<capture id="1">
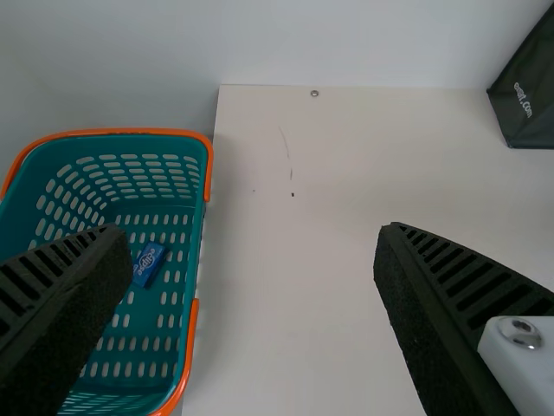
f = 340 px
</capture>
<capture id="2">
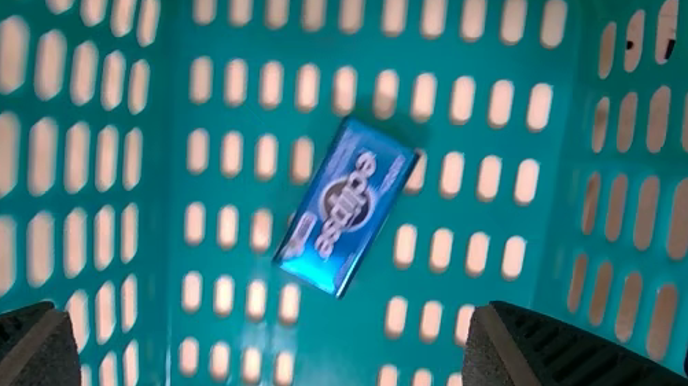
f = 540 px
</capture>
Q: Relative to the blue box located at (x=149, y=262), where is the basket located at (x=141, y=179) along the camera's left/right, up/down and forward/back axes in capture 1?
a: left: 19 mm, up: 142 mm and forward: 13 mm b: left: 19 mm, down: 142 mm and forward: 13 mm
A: a
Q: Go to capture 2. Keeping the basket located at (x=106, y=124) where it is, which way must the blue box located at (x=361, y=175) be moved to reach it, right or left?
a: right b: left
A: b
